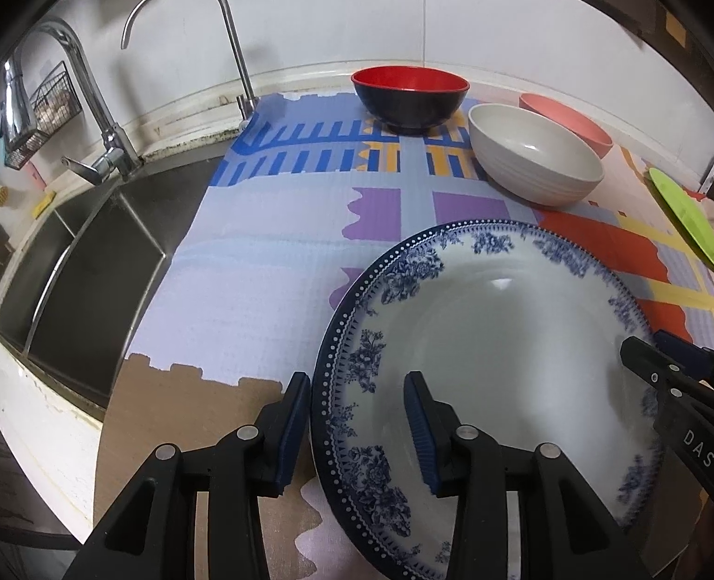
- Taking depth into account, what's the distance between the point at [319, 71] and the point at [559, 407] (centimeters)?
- 45.5 cm
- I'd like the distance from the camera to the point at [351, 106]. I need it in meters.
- 0.314 m
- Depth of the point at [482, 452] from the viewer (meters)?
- 0.060 m
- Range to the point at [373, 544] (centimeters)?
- 6.8 cm
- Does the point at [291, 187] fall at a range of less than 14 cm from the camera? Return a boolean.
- False
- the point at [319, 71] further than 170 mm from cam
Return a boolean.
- True
